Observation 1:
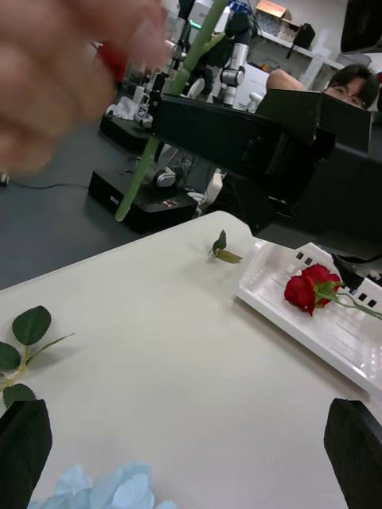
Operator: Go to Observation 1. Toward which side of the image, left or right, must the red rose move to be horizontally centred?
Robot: left
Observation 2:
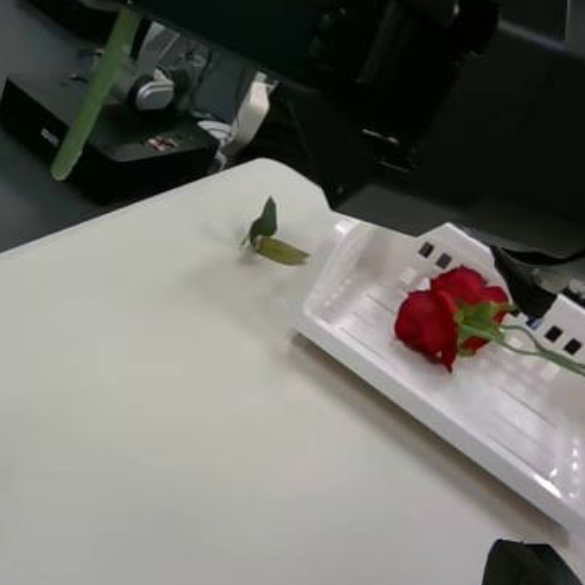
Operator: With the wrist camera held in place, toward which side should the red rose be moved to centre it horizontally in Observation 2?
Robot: left
